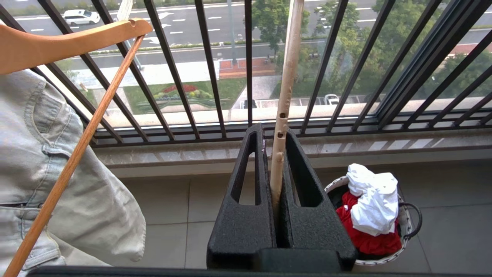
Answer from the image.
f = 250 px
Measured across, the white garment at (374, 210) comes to 0.150 meters.
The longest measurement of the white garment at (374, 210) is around 0.273 meters.
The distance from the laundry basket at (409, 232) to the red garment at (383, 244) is 0.134 meters.
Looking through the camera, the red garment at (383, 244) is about 0.988 meters away.
